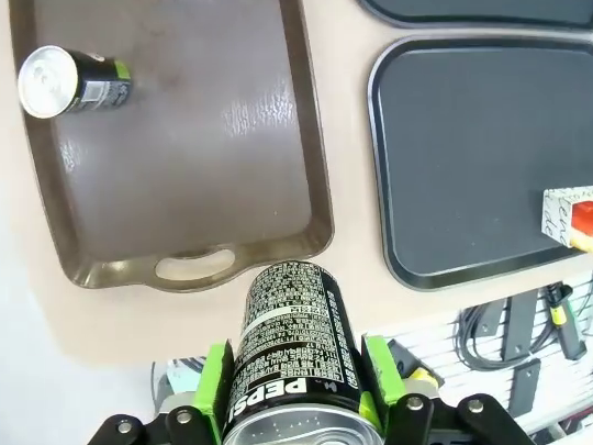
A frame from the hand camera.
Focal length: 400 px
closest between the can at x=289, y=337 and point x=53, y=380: can at x=289, y=337
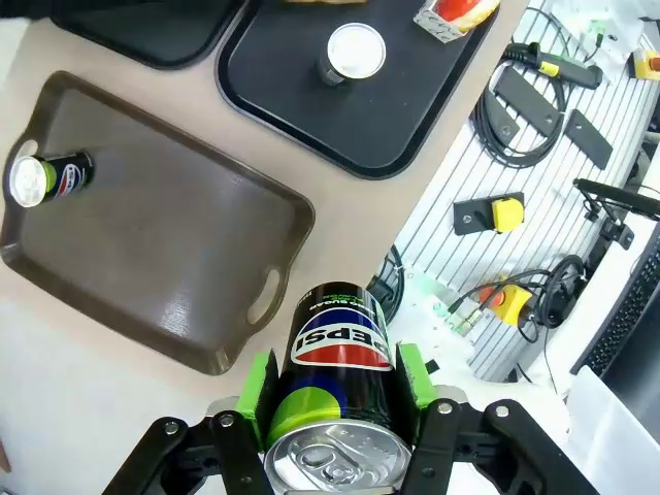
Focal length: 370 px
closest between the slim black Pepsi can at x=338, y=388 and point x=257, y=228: slim black Pepsi can at x=338, y=388
